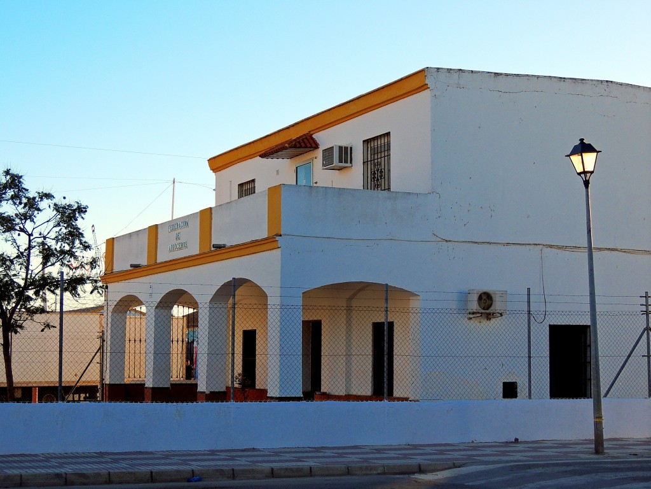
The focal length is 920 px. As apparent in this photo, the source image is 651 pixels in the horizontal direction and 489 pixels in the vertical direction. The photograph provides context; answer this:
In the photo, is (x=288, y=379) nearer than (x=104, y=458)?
No

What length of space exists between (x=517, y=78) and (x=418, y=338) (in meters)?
5.90

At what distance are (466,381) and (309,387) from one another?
5450mm

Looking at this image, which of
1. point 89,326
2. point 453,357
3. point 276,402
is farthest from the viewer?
point 89,326

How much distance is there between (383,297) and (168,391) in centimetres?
603

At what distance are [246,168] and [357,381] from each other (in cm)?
749

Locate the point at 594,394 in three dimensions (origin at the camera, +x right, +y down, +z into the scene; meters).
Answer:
(4.23, 2.35, 14.47)

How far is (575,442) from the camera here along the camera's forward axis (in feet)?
53.1

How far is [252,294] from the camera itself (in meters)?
23.2

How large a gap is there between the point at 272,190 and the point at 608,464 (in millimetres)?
7862

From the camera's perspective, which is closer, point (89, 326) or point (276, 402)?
point (276, 402)

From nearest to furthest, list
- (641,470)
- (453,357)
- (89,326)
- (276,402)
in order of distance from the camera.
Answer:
1. (641,470)
2. (276,402)
3. (453,357)
4. (89,326)

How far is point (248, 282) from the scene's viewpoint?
20703 mm

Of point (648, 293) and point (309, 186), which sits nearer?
point (309, 186)

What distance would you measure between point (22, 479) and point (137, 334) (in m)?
19.4

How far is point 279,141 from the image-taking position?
2353cm

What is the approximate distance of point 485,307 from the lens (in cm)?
1848

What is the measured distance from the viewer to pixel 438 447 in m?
15.2

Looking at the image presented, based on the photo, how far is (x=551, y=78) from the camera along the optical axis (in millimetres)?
19672

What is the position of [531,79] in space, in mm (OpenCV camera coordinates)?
(4360, -3473, 19469)

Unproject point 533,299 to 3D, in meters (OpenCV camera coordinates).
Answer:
(4.34, 1.15, 19.22)

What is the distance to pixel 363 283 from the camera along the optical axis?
19.2 m

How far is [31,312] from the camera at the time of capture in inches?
797
